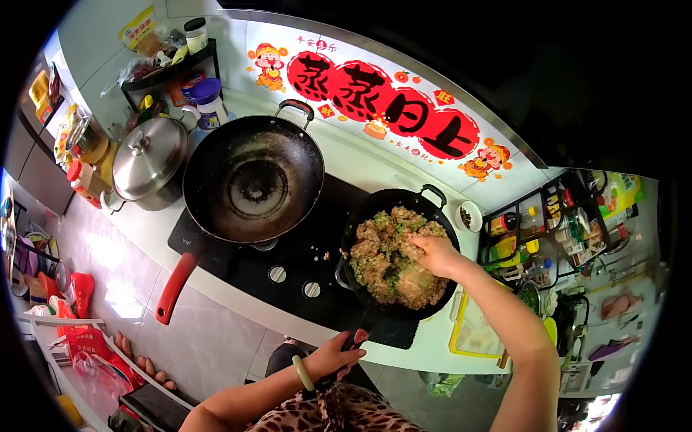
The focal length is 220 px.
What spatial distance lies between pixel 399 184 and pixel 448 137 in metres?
0.226

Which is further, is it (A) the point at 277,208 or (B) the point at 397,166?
(B) the point at 397,166

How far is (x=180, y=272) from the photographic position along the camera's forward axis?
12.00 inches

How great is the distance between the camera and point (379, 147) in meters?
0.677

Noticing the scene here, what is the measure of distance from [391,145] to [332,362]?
0.602 metres

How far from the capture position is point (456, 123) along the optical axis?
0.485m

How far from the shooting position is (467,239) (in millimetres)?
738

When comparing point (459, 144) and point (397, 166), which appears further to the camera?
point (397, 166)

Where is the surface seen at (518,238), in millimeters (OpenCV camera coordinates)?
(572, 76, 518)

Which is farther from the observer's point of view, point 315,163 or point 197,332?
point 197,332

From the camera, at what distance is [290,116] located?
2.144 ft

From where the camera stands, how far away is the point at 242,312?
1.545 feet

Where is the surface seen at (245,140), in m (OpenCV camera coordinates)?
(-0.244, -0.199, 0.530)

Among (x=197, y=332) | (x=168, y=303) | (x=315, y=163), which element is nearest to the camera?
(x=168, y=303)

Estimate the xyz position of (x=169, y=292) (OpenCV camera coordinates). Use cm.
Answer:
(-28.9, 13.4, 28.5)

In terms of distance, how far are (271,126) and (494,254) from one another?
0.815m

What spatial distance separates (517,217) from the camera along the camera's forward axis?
21.57 inches

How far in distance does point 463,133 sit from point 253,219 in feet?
1.932

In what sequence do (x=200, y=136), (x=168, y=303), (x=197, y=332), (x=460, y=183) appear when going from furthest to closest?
(x=197, y=332)
(x=460, y=183)
(x=200, y=136)
(x=168, y=303)

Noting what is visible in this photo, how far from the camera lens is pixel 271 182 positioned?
1.768 feet

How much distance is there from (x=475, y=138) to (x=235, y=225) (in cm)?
65.6

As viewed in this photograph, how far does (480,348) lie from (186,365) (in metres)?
1.554

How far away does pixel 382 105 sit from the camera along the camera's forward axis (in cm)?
53.0
